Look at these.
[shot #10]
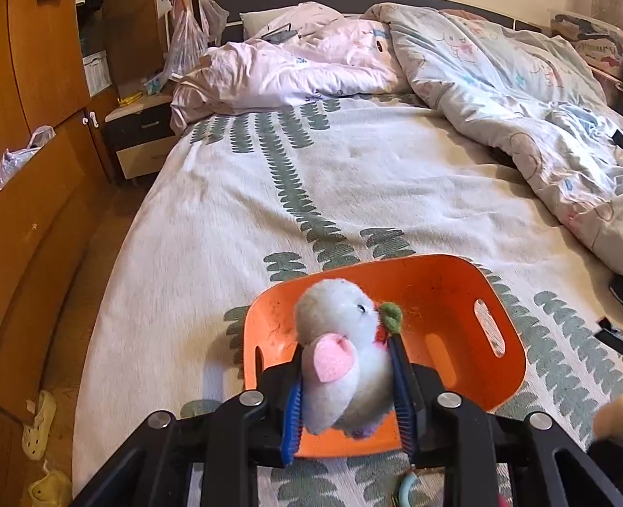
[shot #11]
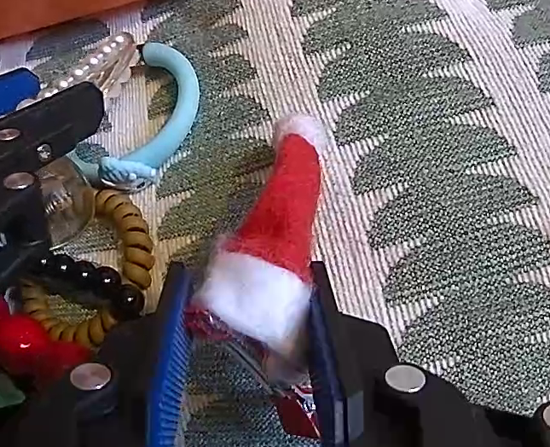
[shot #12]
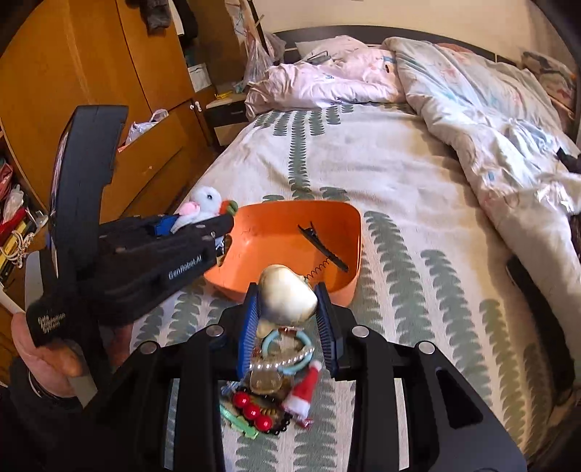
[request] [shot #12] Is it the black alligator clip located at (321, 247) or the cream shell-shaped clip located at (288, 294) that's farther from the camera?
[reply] The black alligator clip.
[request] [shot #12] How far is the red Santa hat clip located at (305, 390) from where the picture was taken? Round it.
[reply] 19 cm.
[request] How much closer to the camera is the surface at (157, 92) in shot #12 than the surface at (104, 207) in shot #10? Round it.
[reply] 29 cm.
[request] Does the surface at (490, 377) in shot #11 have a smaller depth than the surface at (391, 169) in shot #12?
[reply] Yep.
